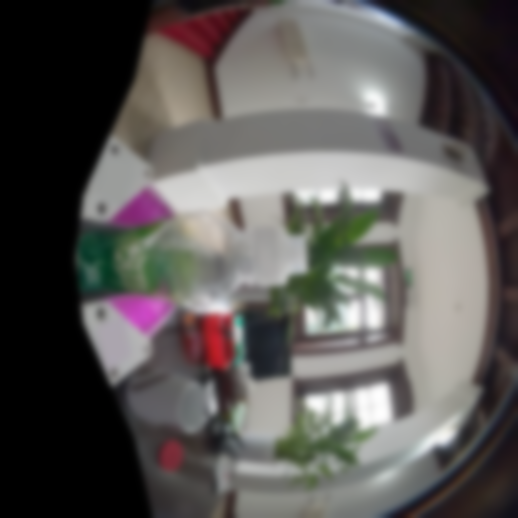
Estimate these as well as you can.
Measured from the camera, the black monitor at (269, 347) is 1.06 metres away.
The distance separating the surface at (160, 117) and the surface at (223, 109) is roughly 1.67 metres.
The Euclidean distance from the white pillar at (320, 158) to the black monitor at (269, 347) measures 1.14 metres.
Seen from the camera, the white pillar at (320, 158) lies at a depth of 1.05 metres.
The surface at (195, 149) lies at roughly 1.10 metres from the camera.
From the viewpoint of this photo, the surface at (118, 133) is 0.83 metres away.
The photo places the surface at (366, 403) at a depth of 2.37 metres.
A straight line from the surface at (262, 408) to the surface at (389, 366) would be 2.36 metres long.
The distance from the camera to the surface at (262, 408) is 2.69 metres.
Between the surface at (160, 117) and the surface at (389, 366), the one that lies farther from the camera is the surface at (389, 366).
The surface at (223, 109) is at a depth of 2.46 metres.
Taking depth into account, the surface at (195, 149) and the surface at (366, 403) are 4.04 metres apart.
